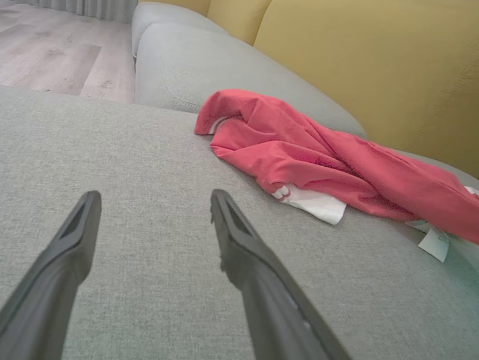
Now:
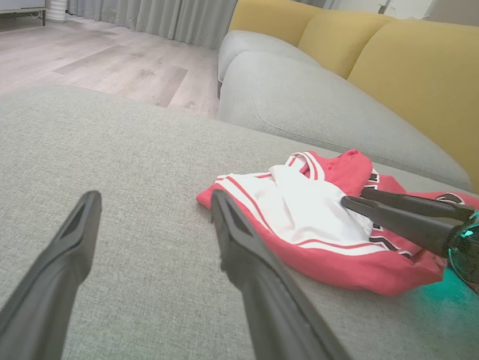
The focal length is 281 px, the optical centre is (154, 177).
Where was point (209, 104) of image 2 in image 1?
[126, 81]
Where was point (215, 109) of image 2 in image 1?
[132, 86]
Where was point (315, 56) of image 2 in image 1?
[223, 24]
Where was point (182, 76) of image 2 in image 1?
[96, 54]
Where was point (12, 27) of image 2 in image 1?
out of view
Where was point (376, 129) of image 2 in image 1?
[280, 92]
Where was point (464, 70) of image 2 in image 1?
[351, 28]
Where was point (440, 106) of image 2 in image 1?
[334, 64]
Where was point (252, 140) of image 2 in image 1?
[153, 120]
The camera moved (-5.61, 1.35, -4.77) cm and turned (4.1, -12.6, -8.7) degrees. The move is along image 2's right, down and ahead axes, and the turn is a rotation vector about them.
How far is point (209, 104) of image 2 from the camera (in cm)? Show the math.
In image 1: (126, 81)
Lens distortion: small
Corrected for the turn = (126, 81) rotated by (-4.1, 12.6, 8.7) degrees = (201, 104)
Parallax in x = 201 - 209 = -8 px, too small to triangulate
Estimated depth ≈ 173.1 cm
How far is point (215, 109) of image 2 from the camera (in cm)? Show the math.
In image 1: (132, 86)
Lens distortion: small
Corrected for the turn = (132, 86) rotated by (-4.1, 12.6, 8.7) degrees = (206, 109)
Parallax in x = 206 - 215 = -9 px, too small to triangulate
Estimated depth ≈ 166.2 cm
